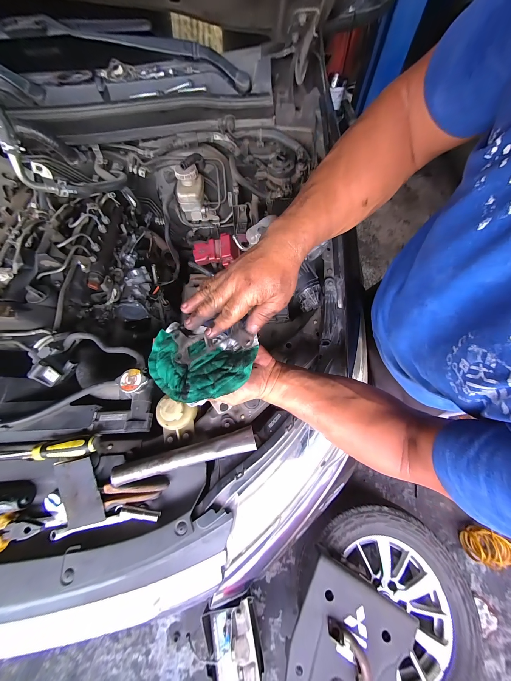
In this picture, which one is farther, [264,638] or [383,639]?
[264,638]

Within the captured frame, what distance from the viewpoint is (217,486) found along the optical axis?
1.285 ft

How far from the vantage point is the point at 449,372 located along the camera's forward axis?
0.763 feet

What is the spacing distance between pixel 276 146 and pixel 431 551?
5.638 feet

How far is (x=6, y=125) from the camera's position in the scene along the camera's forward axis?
41.4 cm

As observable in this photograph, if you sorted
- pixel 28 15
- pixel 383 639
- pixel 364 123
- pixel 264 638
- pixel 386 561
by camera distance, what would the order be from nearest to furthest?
pixel 364 123 < pixel 28 15 < pixel 383 639 < pixel 386 561 < pixel 264 638

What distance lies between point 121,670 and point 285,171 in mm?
2147

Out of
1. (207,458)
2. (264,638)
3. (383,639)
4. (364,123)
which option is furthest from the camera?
(264,638)

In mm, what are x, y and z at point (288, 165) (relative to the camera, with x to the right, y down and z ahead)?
(85, -449, 578)

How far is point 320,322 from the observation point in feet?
1.59

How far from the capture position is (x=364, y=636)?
2.788 ft

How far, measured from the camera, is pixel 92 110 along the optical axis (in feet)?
1.65

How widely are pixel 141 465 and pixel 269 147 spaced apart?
854 mm

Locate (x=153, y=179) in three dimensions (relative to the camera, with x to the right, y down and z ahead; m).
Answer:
(-0.342, -0.539, 0.752)

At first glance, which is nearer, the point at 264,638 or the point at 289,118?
the point at 289,118

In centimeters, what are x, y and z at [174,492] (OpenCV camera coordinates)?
(-14.4, 26.9, 39.8)

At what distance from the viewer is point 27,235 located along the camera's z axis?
0.52m

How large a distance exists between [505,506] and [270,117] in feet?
2.78

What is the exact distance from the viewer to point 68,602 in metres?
0.36

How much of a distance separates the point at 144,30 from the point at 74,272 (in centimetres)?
58.5

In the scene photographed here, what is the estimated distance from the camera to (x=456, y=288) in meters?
0.22

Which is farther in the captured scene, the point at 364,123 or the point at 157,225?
the point at 157,225

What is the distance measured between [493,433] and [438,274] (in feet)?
0.52
